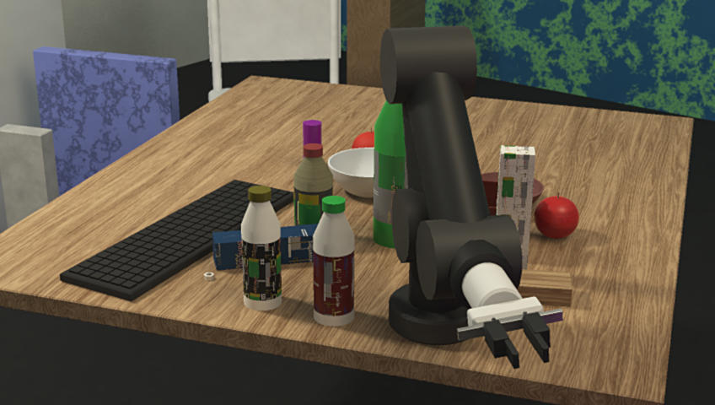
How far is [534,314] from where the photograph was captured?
1.10m

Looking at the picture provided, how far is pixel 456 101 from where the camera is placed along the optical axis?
1.31 metres

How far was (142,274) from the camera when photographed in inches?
59.14

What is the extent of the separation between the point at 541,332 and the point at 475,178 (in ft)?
0.86

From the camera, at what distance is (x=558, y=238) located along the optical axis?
1660mm

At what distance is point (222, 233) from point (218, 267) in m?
0.05

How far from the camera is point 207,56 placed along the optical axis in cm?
561.5

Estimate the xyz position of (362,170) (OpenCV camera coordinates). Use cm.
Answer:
(1.0, -5.6, 189.7)

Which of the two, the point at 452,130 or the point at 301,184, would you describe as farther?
the point at 301,184

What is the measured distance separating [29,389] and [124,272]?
1.26 m

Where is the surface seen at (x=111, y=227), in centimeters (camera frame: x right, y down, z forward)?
(-39.3, 4.0, 169.9)

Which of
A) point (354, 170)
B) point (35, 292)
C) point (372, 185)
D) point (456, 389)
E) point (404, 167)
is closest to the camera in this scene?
point (35, 292)

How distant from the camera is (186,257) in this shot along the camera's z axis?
1.56m

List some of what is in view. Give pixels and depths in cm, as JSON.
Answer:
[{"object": "bottle", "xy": [333, 265], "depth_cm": 136.8}]

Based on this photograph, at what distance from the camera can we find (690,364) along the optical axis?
2751mm

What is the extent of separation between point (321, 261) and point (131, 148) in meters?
2.09

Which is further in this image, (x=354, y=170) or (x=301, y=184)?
(x=354, y=170)

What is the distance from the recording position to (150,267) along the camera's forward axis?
4.996ft
